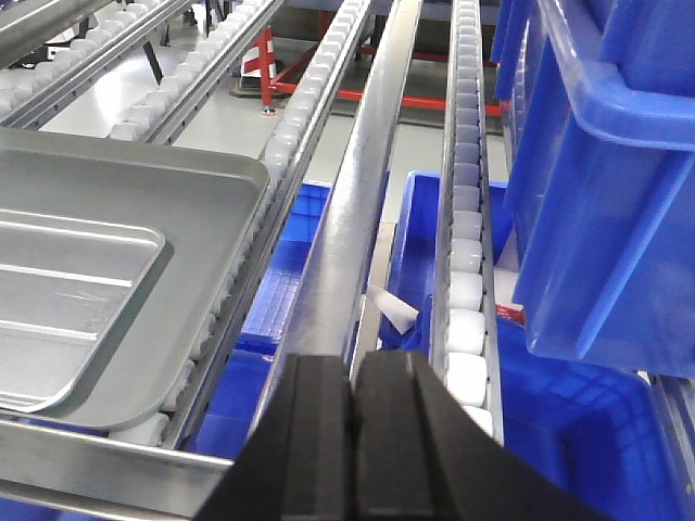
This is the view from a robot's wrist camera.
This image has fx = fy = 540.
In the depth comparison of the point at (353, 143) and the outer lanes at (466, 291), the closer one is the outer lanes at (466, 291).
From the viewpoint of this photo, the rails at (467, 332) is 337 mm away.
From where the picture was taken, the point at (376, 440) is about 83 mm away.
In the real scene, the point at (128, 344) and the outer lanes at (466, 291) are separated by 212 mm, point to point.
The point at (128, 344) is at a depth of 313 mm.
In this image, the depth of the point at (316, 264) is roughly 385 mm.
